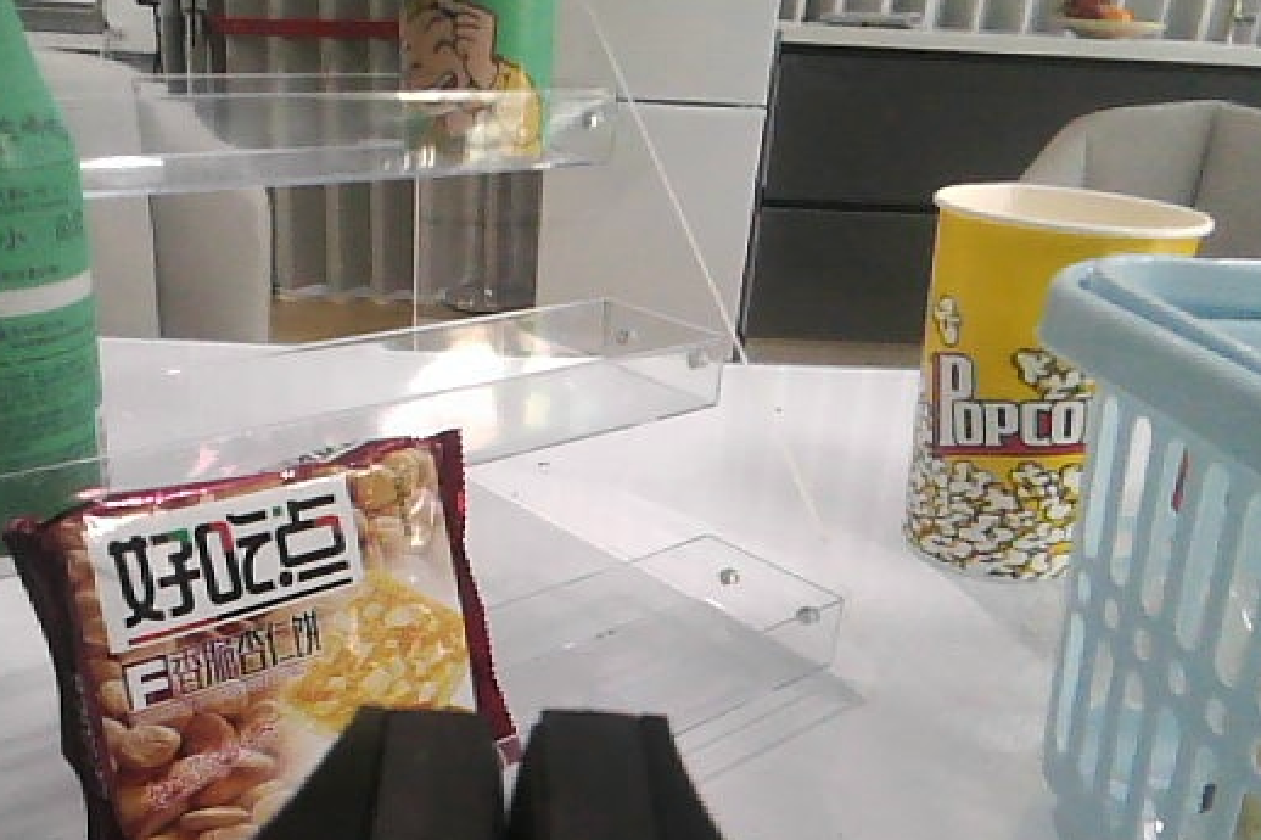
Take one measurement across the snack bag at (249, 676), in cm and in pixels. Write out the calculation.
Physical size: about 13.7 cm
Opposite edges: (65, 719), (482, 623)
Apparent size = sqrt((482 - 65)^2 + (719 - 623)^2) = 428 px
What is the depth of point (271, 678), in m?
0.351
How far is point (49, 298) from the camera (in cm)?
33.6
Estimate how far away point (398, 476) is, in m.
0.377
